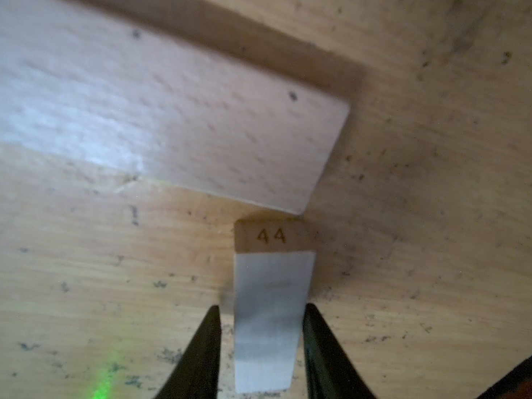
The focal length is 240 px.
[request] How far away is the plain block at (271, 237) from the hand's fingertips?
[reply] Roughly 1.6 inches.
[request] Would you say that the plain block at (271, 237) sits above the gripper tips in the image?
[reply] Yes.
